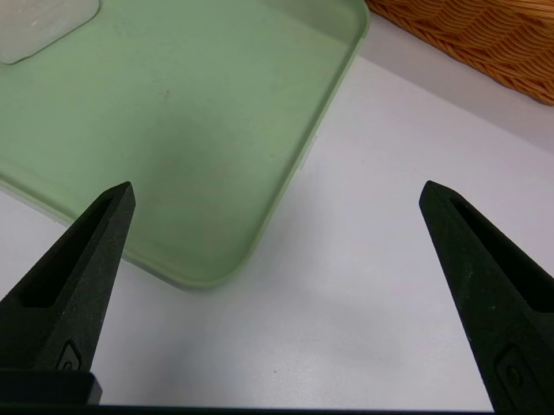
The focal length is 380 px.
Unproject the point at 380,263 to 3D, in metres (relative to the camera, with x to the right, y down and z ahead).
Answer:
(0.068, 0.038, 0.258)

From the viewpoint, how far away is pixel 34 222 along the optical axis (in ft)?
0.743

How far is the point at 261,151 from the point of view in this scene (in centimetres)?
26.5

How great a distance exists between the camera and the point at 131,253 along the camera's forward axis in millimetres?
229

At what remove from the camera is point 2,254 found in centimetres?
21.7

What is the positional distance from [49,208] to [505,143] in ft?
1.093

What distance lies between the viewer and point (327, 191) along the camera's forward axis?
0.876ft

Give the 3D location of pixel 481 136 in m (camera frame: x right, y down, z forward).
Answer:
(0.156, -0.054, 0.302)

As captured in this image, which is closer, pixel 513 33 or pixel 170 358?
pixel 170 358

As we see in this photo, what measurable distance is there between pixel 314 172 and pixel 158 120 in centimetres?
11.6

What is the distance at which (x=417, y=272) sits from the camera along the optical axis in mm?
261

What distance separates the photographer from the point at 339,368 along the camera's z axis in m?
0.234

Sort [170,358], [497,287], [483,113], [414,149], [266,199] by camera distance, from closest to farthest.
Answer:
[497,287] < [170,358] < [266,199] < [414,149] < [483,113]

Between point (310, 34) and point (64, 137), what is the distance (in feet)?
0.660

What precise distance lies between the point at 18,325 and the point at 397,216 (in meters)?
0.246

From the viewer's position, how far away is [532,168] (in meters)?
0.301

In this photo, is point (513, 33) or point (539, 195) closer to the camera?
point (513, 33)

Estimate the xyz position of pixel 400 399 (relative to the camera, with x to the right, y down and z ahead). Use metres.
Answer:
(0.075, 0.118, 0.235)

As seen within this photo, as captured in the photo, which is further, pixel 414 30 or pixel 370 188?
pixel 414 30

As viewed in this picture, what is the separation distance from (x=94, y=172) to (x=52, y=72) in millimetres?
85

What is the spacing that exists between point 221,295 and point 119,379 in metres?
0.077

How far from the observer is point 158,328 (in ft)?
0.728

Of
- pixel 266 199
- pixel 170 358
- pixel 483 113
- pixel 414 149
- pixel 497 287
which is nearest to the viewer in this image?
pixel 497 287
